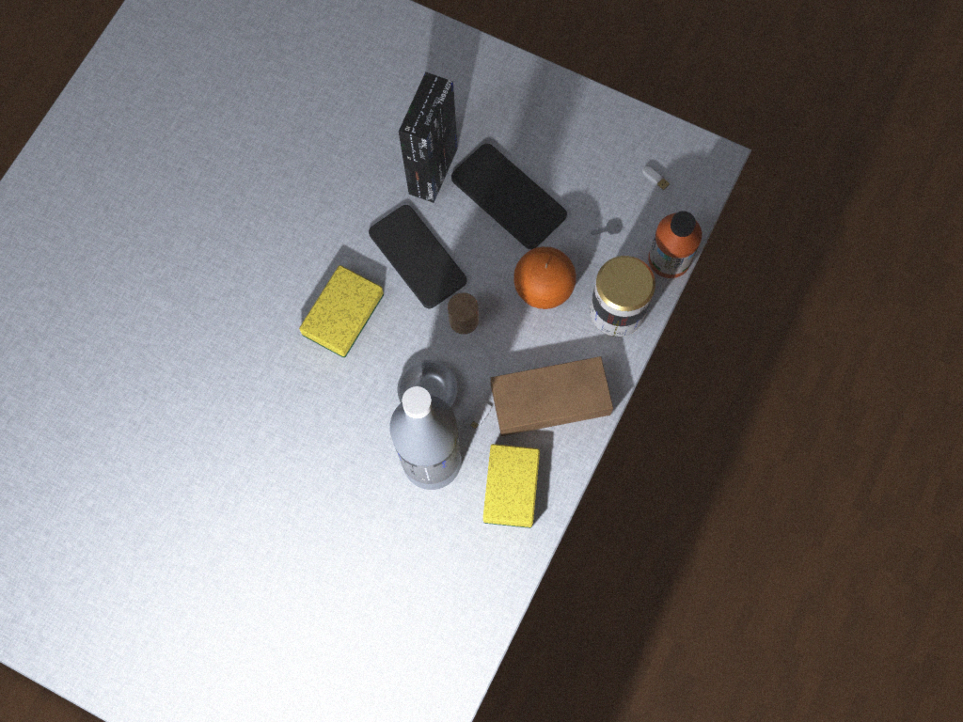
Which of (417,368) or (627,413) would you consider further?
(627,413)

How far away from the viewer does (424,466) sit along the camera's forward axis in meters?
1.330

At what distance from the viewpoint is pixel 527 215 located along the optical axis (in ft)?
5.151

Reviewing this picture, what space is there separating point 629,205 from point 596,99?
0.169m

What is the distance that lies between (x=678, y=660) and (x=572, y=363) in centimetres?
96.0

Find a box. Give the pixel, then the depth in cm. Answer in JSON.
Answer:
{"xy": [551, 396], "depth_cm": 146.4}

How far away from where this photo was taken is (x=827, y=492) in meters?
2.295

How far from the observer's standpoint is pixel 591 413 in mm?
1462

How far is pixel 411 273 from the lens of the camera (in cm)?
154.7

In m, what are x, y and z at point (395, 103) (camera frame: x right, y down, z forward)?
(-0.122, -0.364, 1.631)

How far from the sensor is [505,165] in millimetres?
1592

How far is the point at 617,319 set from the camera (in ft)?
4.780

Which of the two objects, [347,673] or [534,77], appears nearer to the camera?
[347,673]

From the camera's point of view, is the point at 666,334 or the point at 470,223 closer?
the point at 470,223

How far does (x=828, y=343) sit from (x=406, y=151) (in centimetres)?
125.0

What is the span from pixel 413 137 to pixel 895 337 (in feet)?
4.497

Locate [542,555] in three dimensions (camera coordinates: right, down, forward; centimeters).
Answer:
(7.6, 24.4, 144.4)

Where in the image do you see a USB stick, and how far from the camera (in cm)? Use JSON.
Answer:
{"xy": [655, 177], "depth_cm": 158.4}

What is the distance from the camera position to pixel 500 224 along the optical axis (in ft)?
5.151
